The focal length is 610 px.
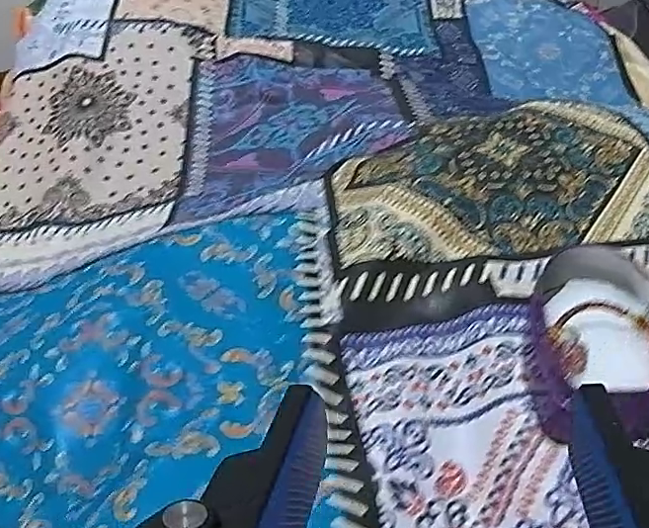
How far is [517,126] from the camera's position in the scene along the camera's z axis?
0.400 metres

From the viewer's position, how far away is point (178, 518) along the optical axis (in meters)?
0.080

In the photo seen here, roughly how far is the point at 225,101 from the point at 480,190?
13.18 inches

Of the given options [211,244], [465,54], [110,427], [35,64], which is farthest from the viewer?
[465,54]

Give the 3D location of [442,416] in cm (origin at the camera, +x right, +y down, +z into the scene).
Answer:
(5.1, 6.9, 26.4)

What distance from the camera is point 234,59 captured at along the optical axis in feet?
2.024

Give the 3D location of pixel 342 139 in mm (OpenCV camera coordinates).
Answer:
(12, -92, 449)

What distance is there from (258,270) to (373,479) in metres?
0.150

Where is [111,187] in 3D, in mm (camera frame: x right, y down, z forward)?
(-194, -66, 523)

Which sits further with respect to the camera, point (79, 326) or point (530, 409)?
point (79, 326)

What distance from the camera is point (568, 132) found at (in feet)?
1.306

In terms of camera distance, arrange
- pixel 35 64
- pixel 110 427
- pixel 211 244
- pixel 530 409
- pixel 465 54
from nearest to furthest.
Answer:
pixel 530 409, pixel 110 427, pixel 211 244, pixel 35 64, pixel 465 54

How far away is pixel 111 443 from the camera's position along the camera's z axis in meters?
0.268

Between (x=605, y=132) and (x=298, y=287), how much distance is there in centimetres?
25.2

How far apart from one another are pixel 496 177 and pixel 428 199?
51 millimetres

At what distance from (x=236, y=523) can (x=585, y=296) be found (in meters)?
0.242

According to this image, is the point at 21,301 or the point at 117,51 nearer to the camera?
the point at 21,301

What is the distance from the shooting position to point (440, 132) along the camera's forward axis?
39.9 cm

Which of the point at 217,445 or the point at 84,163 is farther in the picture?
the point at 84,163

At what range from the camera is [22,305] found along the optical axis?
1.170ft

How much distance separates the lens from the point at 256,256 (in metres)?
0.353

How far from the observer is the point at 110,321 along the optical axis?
0.312 meters

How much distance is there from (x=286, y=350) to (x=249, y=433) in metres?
0.048
